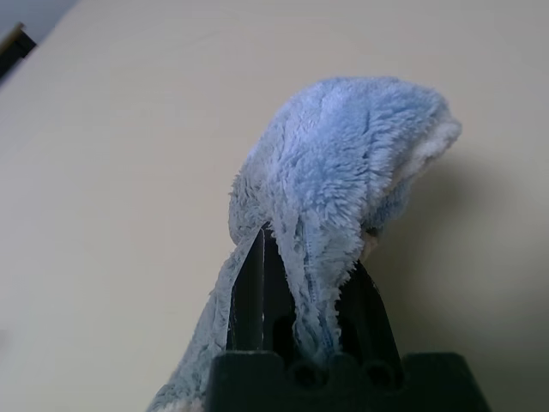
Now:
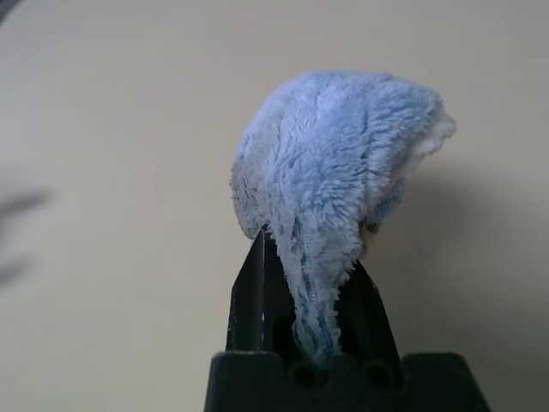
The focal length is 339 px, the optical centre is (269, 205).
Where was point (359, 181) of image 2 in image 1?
moved
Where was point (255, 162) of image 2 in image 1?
moved
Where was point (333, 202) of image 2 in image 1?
moved
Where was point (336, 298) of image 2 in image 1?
on the gripper
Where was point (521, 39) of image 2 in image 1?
out of view
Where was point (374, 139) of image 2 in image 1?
moved
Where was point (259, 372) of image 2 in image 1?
on the gripper
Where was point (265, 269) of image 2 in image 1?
on the gripper
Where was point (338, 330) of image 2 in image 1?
on the gripper
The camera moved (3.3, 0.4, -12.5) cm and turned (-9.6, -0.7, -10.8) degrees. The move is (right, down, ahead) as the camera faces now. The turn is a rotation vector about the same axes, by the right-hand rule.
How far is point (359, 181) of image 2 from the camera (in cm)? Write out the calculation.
Same point in image 1: it moved, so can't triangulate
Depth by eye ≈ 8.4 cm
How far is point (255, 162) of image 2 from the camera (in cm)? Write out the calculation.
Same point in image 1: it moved, so can't triangulate
Depth by eye ≈ 11.0 cm
